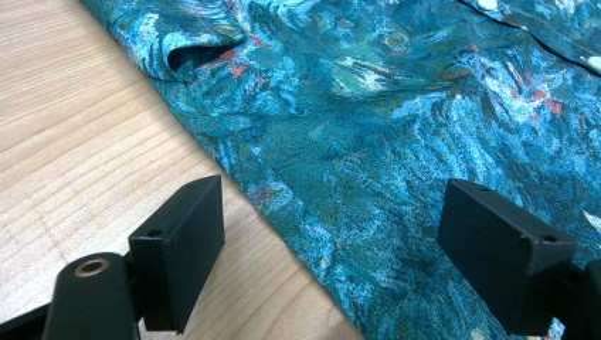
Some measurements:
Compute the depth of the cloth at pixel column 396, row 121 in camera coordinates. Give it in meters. approximately 0.126 m
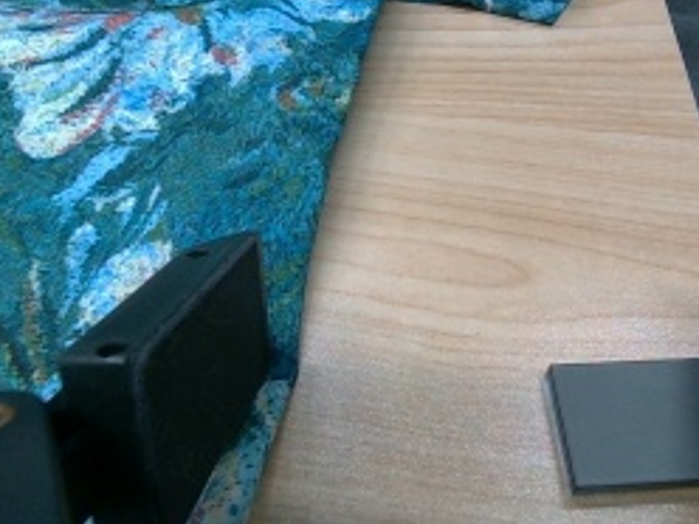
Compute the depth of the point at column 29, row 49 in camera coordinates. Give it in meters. approximately 0.161 m
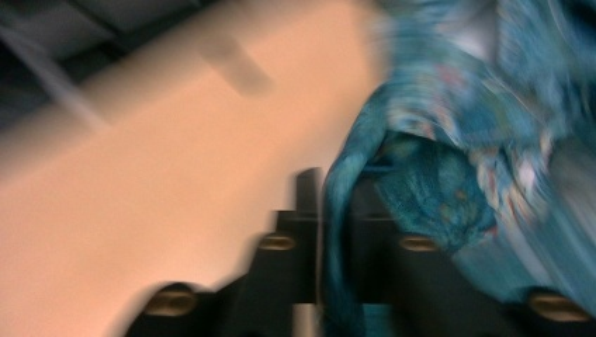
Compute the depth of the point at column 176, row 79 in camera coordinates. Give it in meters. approximately 0.402 m
